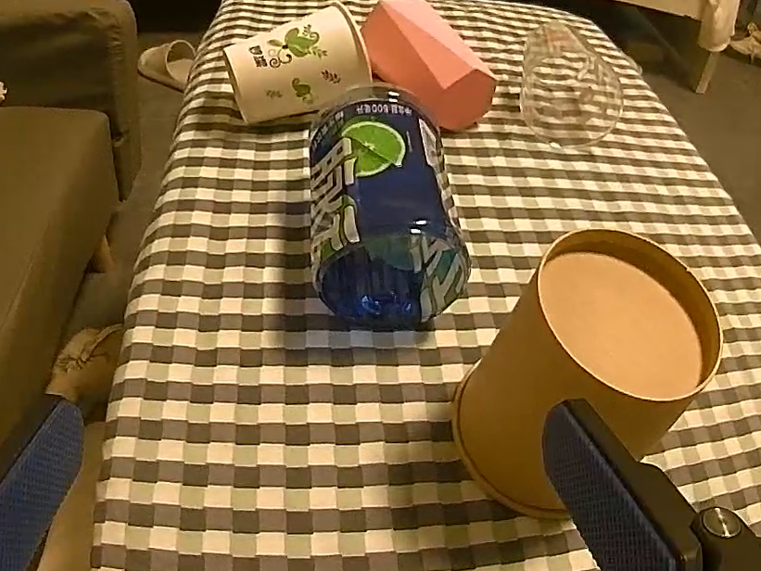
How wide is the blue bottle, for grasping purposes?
2.4 inches

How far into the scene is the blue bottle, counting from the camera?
9.1 inches

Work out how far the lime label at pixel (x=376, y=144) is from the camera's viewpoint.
10.1 inches

